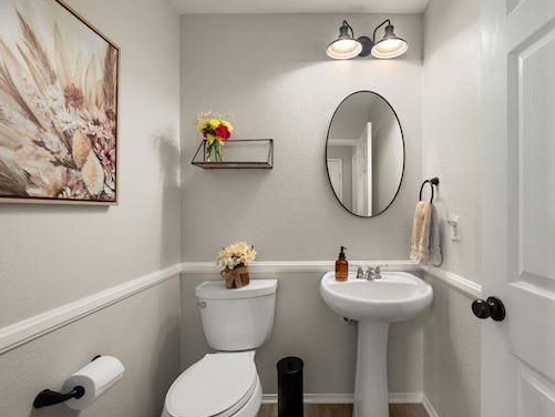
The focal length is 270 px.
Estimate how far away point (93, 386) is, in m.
0.898
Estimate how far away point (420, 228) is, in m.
1.479
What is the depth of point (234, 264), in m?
1.498
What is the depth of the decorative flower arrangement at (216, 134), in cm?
154.9
